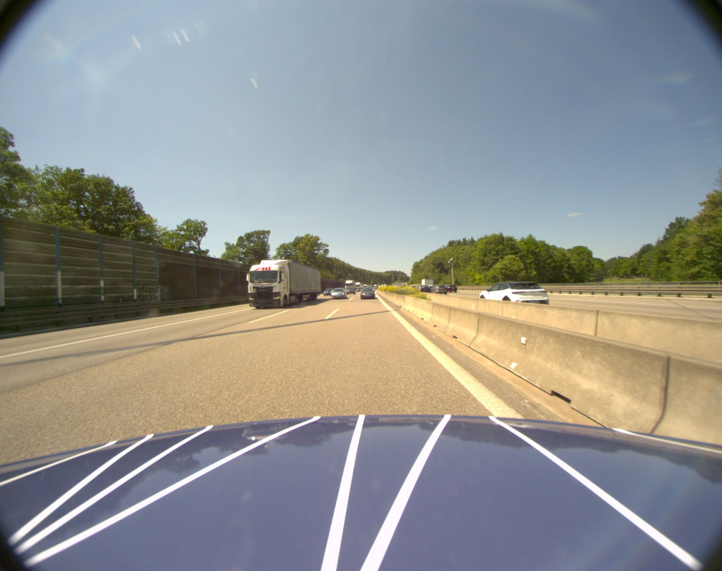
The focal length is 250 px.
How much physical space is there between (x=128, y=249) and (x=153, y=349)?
13292 millimetres

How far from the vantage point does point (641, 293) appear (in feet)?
62.7

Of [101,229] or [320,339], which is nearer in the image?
[320,339]

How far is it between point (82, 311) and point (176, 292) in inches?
310

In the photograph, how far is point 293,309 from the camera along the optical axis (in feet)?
64.4

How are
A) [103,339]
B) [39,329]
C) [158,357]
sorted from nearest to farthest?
[158,357], [103,339], [39,329]

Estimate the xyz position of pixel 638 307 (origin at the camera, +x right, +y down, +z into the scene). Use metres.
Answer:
(15.17, 1.04, 13.92)

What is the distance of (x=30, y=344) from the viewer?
872 centimetres

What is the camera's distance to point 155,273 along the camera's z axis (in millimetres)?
18418

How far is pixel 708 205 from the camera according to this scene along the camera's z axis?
141 feet

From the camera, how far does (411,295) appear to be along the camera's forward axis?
2290 centimetres

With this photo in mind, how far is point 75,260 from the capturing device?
13426 mm

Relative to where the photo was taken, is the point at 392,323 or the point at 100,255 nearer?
the point at 392,323

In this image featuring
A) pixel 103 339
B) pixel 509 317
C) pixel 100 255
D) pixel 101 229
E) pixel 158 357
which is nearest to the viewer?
pixel 158 357

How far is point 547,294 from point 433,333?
5.02m

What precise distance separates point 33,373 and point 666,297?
1220 inches

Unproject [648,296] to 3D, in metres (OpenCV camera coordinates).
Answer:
(21.84, 0.63, 19.35)

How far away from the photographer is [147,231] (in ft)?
124

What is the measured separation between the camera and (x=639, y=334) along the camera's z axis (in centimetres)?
421

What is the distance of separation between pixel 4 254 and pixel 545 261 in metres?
95.4

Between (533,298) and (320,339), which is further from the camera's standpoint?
(533,298)

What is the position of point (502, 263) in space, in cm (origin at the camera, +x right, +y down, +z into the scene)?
(2517, -445, 4570)

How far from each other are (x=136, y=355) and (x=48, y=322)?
8.59 m
